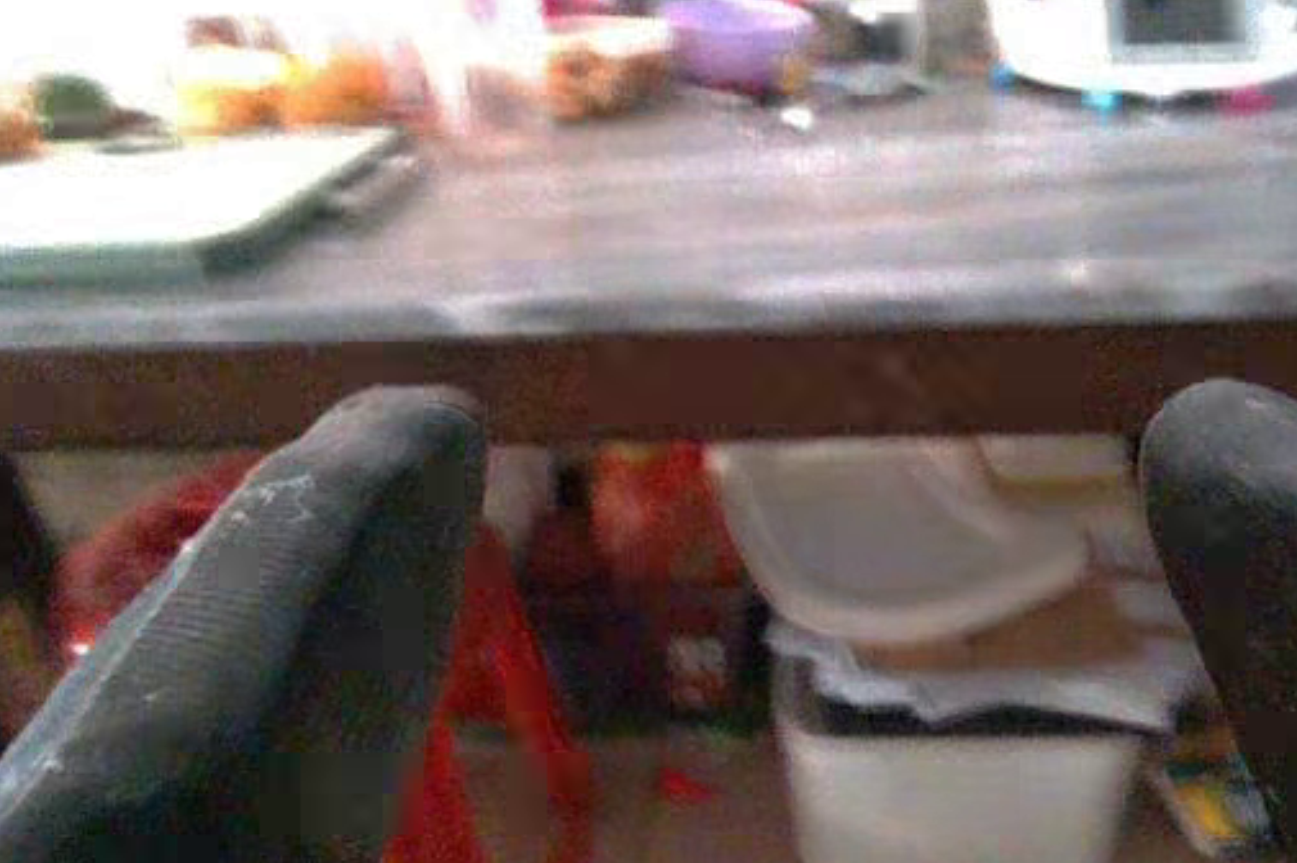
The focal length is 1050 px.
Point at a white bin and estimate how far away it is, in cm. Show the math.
Location: (933, 807)
Edge pixels: (788, 766), (1115, 835)
Apparent size = √((1115 − 788)² + (835 − 766)²) = 334 px
Physical size ≈ 30.6 cm
Distance = focal length × physical size ÷ apparent size = 1050 × 30.6 ÷ 334 = 96.2 cm
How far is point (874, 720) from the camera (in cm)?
90.5
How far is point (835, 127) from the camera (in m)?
0.79
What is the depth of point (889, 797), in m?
0.93
